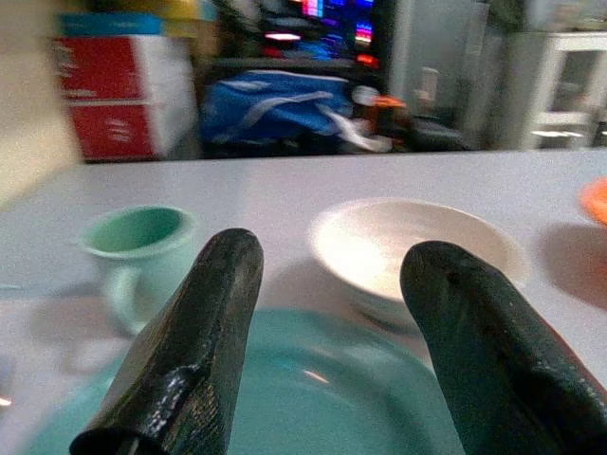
* **true distance pixel (406, 271) to pixel (276, 359):** 6 inches
* **pixel (261, 105) distance to camera:** 29 inches
* **the blue bag @ (276, 104) camera depth:** 29 inches
* **straight-line distance the blue bag @ (276, 104) to pixel (246, 250):** 27 inches
* **pixel (246, 250) observed depth:** 3 inches
* **camera depth of pixel (235, 125):** 30 inches
